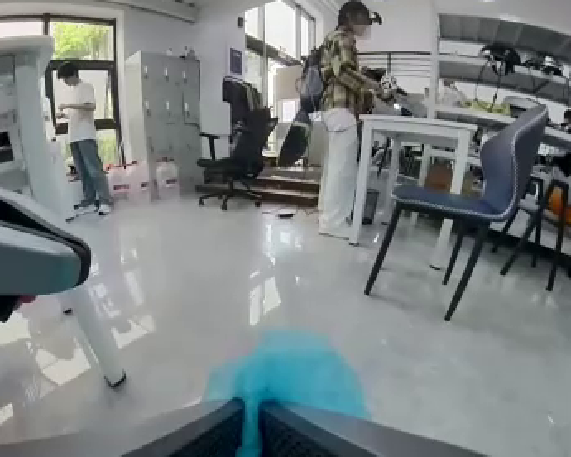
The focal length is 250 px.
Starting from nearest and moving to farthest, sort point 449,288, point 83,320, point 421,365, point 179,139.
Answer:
point 83,320 → point 421,365 → point 449,288 → point 179,139

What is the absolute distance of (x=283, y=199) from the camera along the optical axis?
9.058 ft

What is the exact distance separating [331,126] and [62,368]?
1.818 meters

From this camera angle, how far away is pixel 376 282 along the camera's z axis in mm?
1130

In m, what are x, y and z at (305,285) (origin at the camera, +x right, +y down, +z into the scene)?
(0.089, 0.247, 1.078)

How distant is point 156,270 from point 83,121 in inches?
85.64

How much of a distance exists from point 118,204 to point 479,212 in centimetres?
342.5

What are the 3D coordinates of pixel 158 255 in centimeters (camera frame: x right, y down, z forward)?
(-73.9, 14.0, 133.9)

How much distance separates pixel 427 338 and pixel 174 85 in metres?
3.708

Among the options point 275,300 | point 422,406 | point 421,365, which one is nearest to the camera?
point 422,406

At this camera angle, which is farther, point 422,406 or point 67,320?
point 67,320

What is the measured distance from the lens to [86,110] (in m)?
2.099

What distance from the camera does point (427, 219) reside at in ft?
7.934

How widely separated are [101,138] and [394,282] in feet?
12.723

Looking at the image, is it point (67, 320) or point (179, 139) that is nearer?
point (67, 320)

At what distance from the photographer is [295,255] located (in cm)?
140.0

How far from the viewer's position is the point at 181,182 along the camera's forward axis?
10.997 ft

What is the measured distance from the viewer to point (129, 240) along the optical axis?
1.578m

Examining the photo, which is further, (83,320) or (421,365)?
(421,365)

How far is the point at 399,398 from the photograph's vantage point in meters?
0.535

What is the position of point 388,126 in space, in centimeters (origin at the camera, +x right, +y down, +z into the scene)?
(54.7, -55.3, 131.2)

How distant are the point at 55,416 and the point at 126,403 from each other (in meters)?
0.208

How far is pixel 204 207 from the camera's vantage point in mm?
2502
